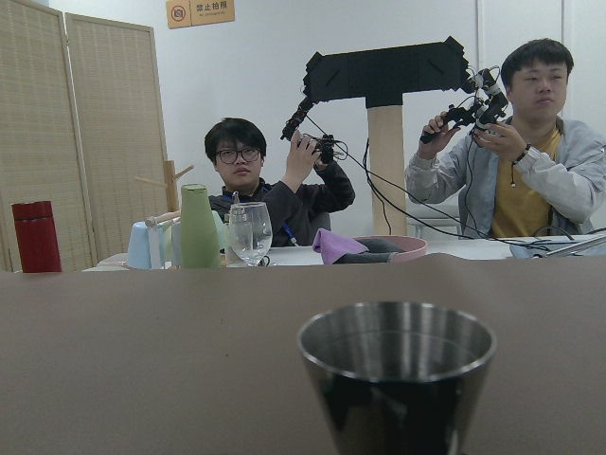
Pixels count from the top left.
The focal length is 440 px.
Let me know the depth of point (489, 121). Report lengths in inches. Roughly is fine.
around 47 in

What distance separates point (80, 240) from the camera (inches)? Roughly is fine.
around 73 in

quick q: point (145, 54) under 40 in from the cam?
no

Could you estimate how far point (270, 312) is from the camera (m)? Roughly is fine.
around 0.48 m

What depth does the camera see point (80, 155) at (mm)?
around 1866 mm

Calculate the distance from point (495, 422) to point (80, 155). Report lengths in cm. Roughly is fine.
around 197 cm

